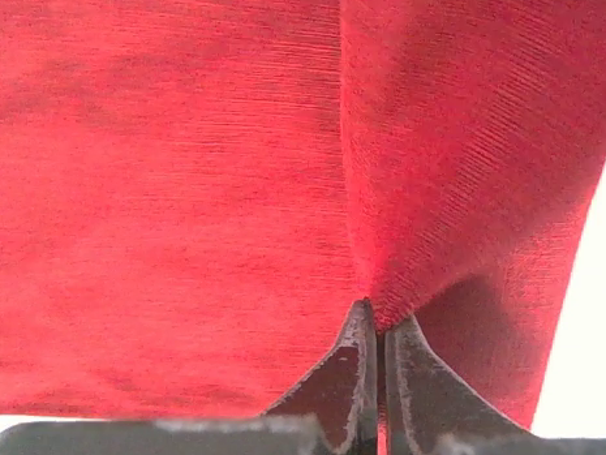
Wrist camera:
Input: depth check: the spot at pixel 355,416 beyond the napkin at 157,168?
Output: nope
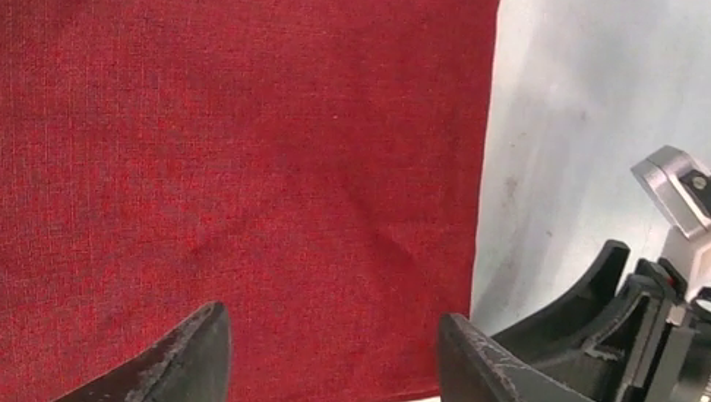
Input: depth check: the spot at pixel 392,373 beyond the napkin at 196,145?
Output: yep
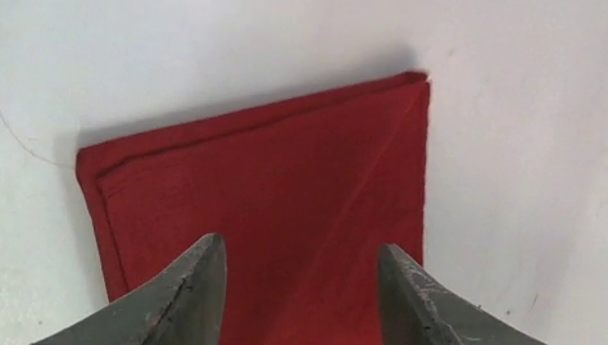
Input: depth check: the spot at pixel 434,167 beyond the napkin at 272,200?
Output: yep
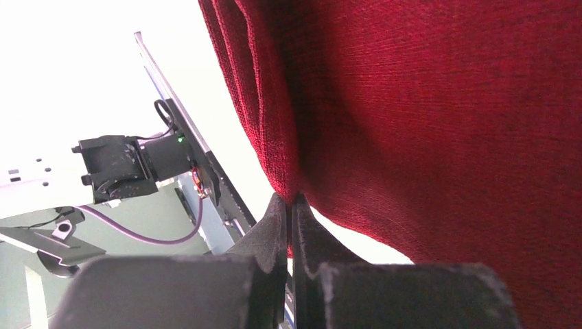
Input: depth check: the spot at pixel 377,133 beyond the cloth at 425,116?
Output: yep
